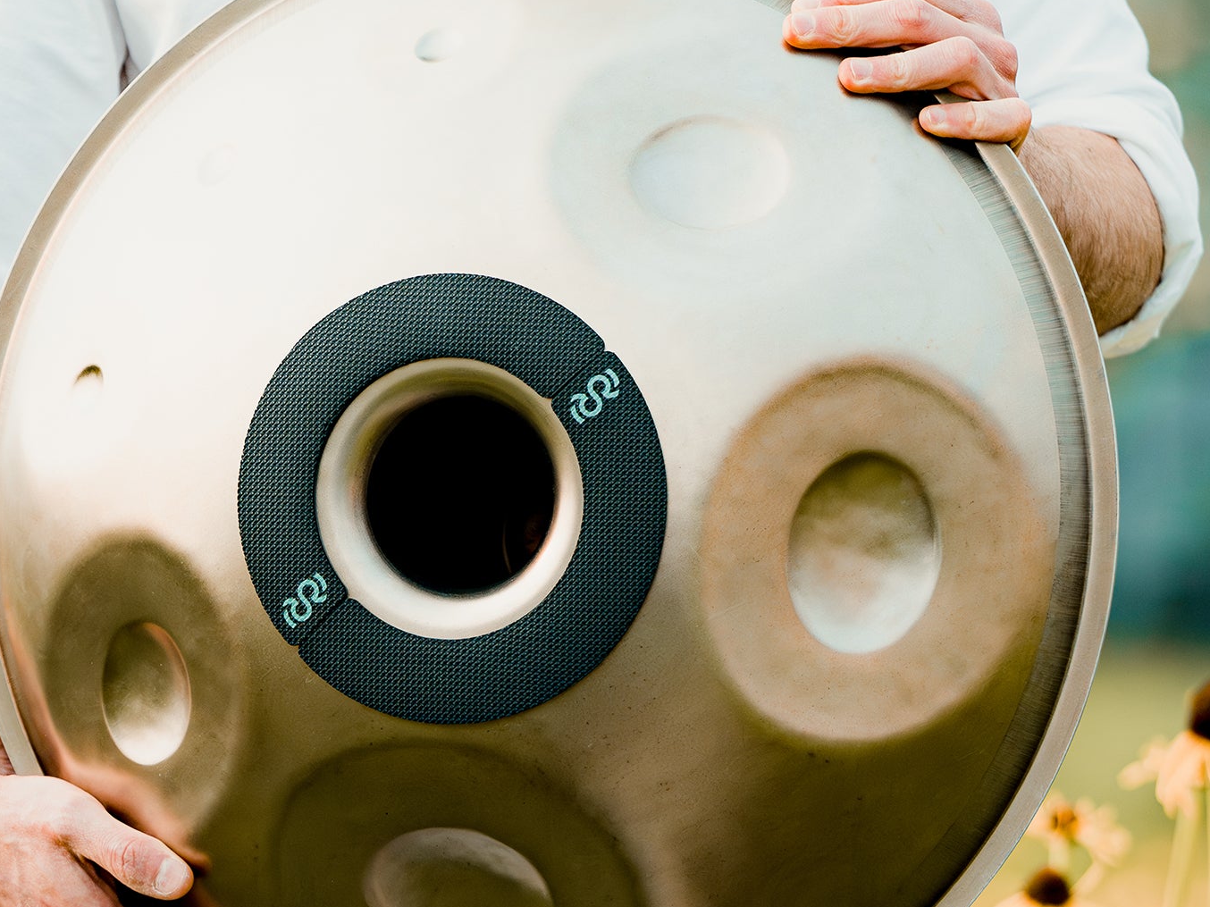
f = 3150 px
[request] If I'm looking through this camera, how far away is the handpan dome? In metres, please. Roughly is fine. Reply in plain English.
[reply] Along the camera's viewing axis, the handpan dome is 1.3 m out.
[request] If I'm looking through this camera, how far away is the handpan rim? In metres, please. Roughly is fine. Reply in plain English.
[reply] Along the camera's viewing axis, the handpan rim is 1.4 m out.
[request] If I'm looking through this camera, how far away is point (122, 680)? In metres, please. Roughly is fine. Reply in plain English.
[reply] Along the camera's viewing axis, point (122, 680) is 1.4 m out.
[request] If I'm looking through this camera, how far away is the black circular grip pad? In metres, please. Roughly is fine. Reply in plain English.
[reply] Along the camera's viewing axis, the black circular grip pad is 1.3 m out.
[request] If I'm looking through this camera, how far away is point (824, 338)? In metres, please. Roughly is fine. Reply in plain English.
[reply] Along the camera's viewing axis, point (824, 338) is 1.3 m out.
[request] If I'm looking through this camera, how far away is point (995, 810)? In metres, please. Roughly is fine. Reply in plain English.
[reply] Along the camera's viewing axis, point (995, 810) is 1.4 m out.
